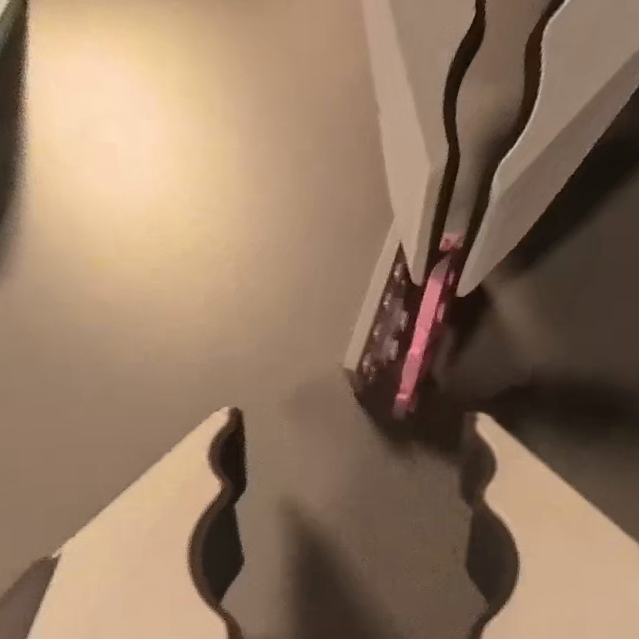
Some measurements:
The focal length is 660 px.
I want to know how far pixel (459, 279) is from the camera.
Answer:
Approx. 15.3 cm.
Please compute the straight-line distance between pixel (169, 525) and pixel (283, 576).
Answer:
Approx. 5.9 cm.
How far back from the lens is pixel (283, 576)?
Answer:
Approx. 14.6 cm.
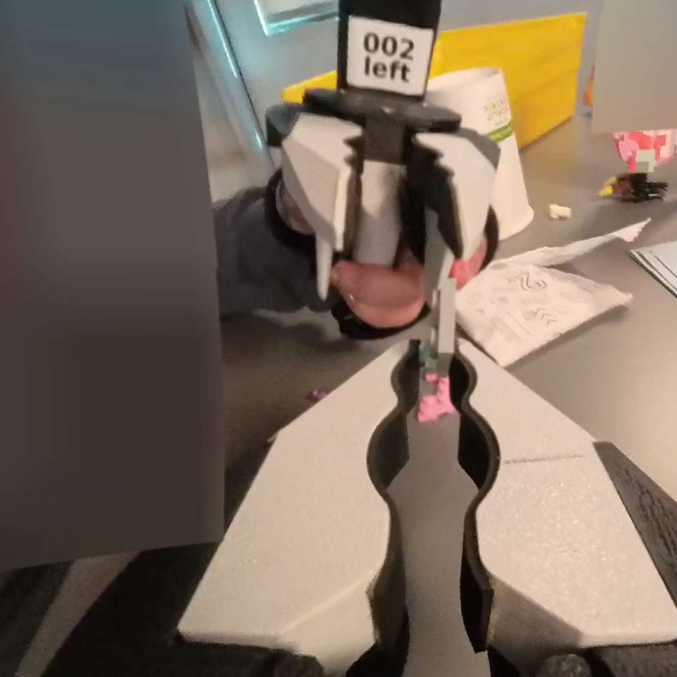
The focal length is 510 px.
I want to know how far pixel (513, 421) is from the camera.
Answer:
Approx. 9.6 cm.
Please compute the straight-line distance between pixel (283, 441) and pixel (589, 191).
Answer:
Approx. 42.4 cm.
How far back from the lens is pixel (283, 441)?
Answer:
Approx. 9.9 cm.
